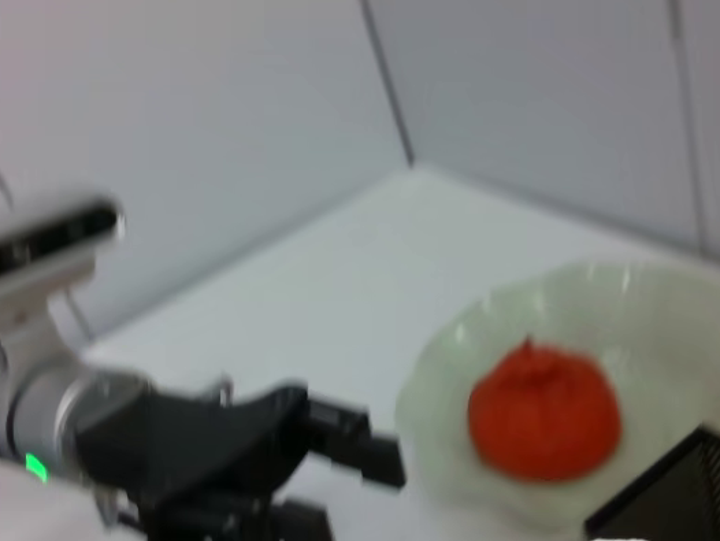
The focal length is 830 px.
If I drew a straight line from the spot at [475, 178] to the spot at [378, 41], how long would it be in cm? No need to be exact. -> 18
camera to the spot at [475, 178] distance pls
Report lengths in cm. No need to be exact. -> 85
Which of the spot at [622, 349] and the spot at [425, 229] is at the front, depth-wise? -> spot at [622, 349]
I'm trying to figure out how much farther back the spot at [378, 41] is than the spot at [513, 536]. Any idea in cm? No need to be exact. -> 41
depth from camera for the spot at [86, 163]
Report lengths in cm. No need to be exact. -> 82
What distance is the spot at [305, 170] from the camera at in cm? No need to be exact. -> 92
